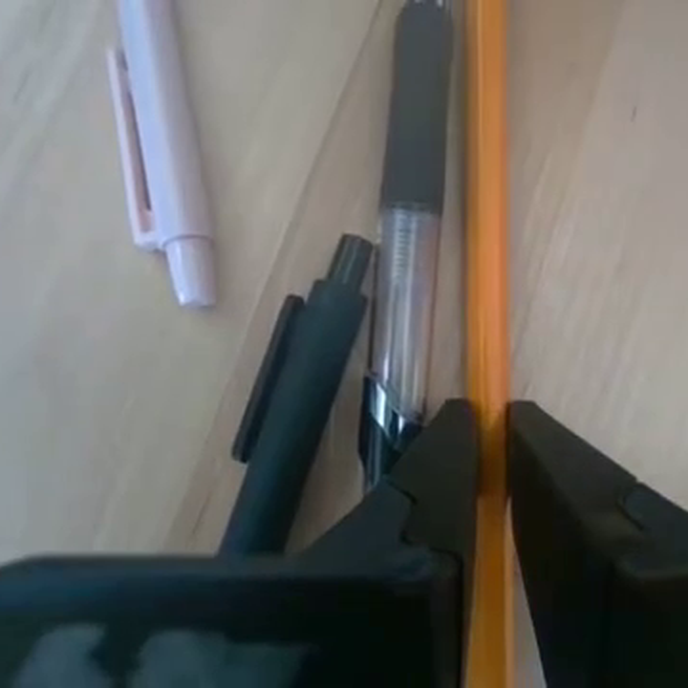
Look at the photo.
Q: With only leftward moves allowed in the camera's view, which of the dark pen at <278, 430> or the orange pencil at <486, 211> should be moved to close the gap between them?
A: the orange pencil
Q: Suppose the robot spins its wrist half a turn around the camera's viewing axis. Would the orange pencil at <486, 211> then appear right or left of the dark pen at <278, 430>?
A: left
